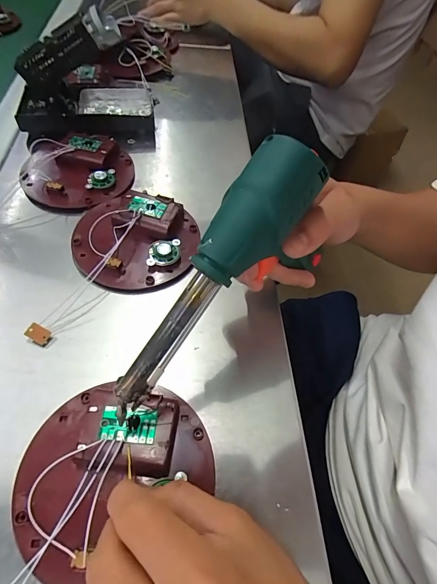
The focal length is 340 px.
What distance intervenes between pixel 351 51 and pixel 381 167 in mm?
1146

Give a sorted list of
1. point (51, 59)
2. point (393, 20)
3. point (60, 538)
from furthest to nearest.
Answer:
1. point (393, 20)
2. point (51, 59)
3. point (60, 538)

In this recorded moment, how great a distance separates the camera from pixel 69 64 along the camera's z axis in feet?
1.31

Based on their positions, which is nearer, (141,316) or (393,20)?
(141,316)

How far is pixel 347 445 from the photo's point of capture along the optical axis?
1.064 feet

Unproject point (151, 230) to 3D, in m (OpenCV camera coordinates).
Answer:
(-0.065, -0.060, 0.326)

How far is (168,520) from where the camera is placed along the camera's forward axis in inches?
5.71

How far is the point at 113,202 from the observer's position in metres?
0.36

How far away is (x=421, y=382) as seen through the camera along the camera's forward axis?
25.5 centimetres

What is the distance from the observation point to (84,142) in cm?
38.7

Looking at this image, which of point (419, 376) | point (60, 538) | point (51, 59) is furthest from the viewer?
point (51, 59)

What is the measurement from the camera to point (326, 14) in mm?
537

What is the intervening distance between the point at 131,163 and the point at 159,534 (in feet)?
1.23

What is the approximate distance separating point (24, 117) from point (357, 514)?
551mm

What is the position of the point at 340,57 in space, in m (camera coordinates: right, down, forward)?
(0.205, -0.394, 0.565)

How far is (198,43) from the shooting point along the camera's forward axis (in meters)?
0.64

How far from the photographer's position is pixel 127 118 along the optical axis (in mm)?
427

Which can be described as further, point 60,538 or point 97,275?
point 97,275

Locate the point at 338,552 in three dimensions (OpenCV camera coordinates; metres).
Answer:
(0.108, 0.236, 0.304)

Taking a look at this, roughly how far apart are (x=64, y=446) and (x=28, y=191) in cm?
27.9

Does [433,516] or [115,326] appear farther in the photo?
[115,326]

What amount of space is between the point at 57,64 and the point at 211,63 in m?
0.34

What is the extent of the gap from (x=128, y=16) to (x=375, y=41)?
456 millimetres
